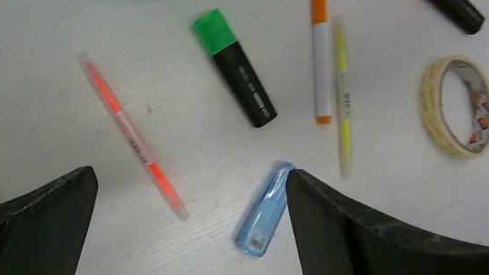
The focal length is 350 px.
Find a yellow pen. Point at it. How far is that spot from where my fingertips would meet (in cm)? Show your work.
Where the fingertips would meet: at (189, 176), depth ≈ 14.9 cm
Yellow pen: at (344, 91), depth ≈ 32.4 cm
Forward = object depth - fingertip depth = 32.4 - 14.9 = 17.5 cm
Right of the fingertips ≈ 13.8 cm
Down from the fingertips ≈ -5.9 cm
Total distance = sqrt(forward^2 + right^2 + down^2) = sqrt(17.5^2 + 13.8^2 + (-5.9)^2) = 23.1 cm
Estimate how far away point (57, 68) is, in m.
0.271
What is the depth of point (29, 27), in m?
0.267
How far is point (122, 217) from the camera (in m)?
0.278
